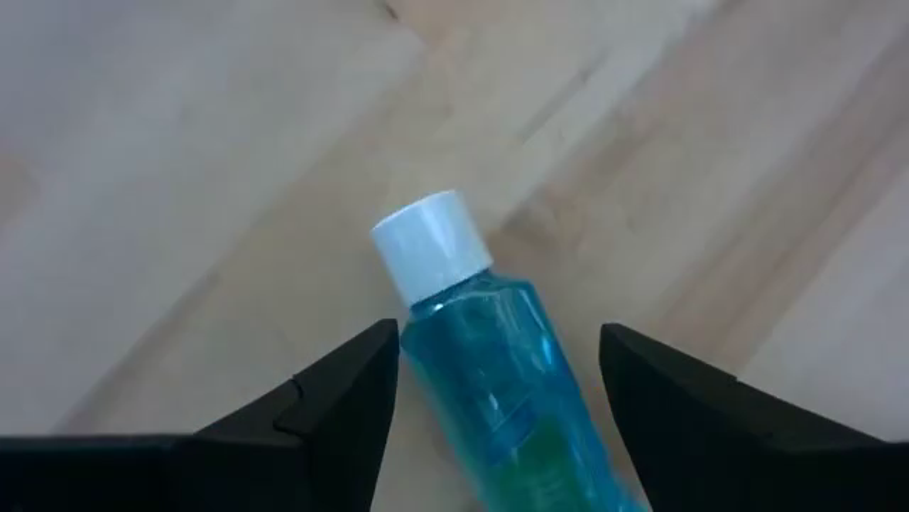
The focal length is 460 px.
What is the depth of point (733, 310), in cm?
12.5
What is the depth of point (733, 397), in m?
0.07
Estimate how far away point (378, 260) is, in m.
0.12
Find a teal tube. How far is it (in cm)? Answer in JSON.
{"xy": [489, 361], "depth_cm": 10.2}
